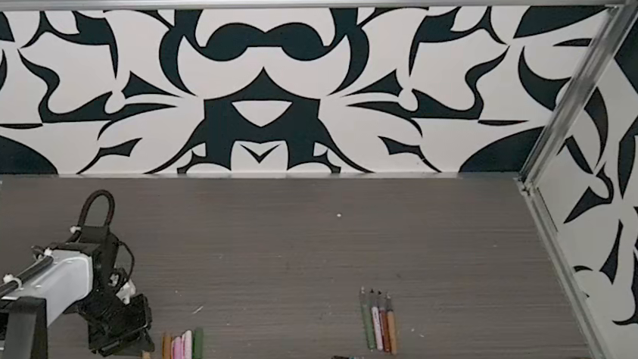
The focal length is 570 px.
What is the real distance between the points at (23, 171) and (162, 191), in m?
0.307
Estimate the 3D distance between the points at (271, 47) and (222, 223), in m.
0.381
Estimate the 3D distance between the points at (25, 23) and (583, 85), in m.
1.026
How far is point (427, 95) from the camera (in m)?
1.131
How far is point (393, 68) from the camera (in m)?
1.090
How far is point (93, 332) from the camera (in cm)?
88.9
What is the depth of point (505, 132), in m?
1.195
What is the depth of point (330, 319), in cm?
101.6
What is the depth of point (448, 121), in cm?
117.1
